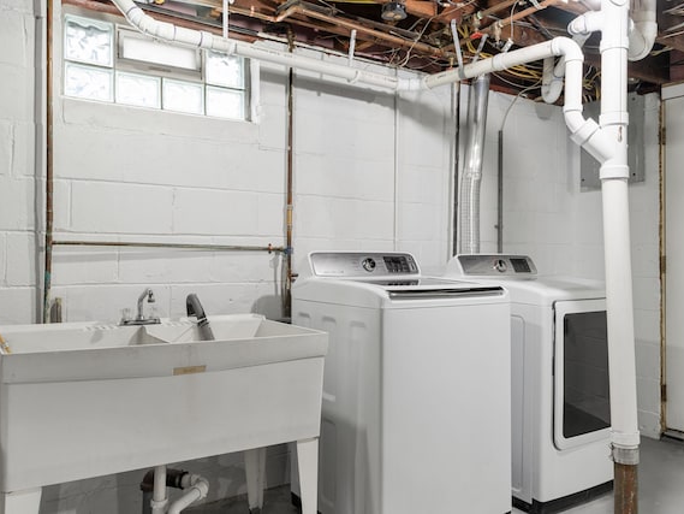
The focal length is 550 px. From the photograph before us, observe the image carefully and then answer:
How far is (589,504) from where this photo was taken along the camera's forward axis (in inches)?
103

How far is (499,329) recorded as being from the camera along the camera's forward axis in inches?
89.7

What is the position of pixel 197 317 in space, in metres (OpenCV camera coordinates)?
(-0.54, 0.22, 2.04)

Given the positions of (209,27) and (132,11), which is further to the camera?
(209,27)

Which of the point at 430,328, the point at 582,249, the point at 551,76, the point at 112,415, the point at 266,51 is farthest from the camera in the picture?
the point at 582,249

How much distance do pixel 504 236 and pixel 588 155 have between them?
2.92 ft

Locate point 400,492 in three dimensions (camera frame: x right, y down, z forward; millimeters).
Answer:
(218, 873, 2038)

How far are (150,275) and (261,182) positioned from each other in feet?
2.25

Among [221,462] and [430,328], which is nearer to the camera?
[430,328]

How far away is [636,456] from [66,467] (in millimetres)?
2069

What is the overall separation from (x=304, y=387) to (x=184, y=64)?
162 cm

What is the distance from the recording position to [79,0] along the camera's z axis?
226 cm

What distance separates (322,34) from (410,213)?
1093 mm

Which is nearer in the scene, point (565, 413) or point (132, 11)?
point (132, 11)

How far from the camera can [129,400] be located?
1556mm

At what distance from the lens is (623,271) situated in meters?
2.23

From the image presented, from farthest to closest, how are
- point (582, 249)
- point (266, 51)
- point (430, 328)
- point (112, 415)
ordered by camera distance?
1. point (582, 249)
2. point (266, 51)
3. point (430, 328)
4. point (112, 415)

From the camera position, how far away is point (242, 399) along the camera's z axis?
5.65ft

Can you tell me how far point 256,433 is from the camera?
1759mm

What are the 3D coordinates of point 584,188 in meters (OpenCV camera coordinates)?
(1.71, -0.48, 3.90)

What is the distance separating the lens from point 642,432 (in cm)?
361

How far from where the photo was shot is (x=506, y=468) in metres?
2.31

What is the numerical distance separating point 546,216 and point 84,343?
10.1 ft
